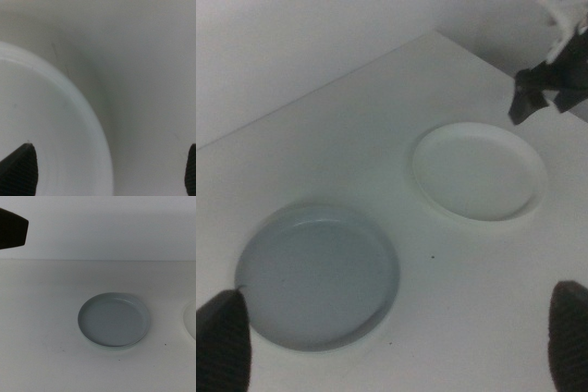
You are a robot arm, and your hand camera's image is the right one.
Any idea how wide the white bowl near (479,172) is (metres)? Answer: about 0.188 meters
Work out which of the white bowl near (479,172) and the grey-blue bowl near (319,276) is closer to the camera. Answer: the grey-blue bowl
